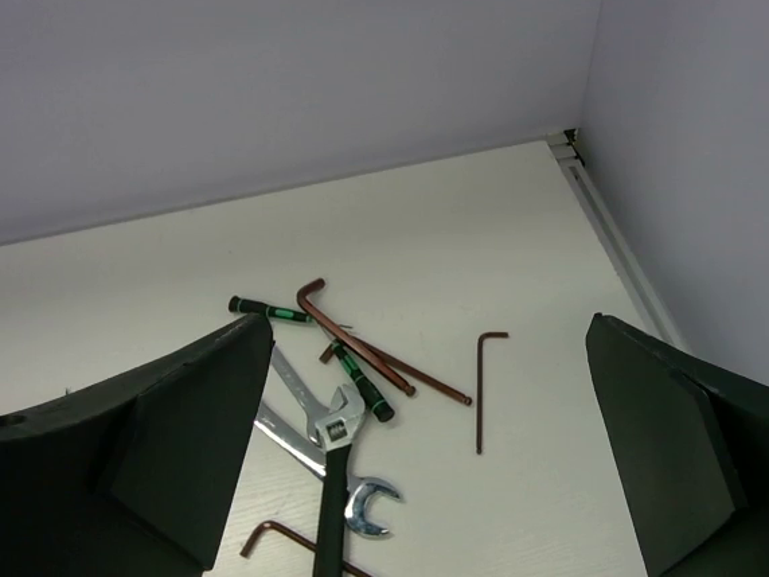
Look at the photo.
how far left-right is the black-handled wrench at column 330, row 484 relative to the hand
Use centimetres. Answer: My estimate is 8.4 centimeters to the left.
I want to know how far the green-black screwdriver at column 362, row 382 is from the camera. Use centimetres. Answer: Depth: 51.1 centimeters.
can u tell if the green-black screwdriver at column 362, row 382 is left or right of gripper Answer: Left, judging by the image.
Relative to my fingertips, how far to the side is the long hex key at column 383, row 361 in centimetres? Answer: About 4.3 centimeters to the left, I think.
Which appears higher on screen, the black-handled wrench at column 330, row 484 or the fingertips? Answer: The fingertips are higher in the image.
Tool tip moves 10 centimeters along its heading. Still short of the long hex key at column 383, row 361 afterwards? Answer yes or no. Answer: yes
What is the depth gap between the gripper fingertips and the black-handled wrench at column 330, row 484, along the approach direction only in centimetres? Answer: 6.7 centimeters along the approach axis.
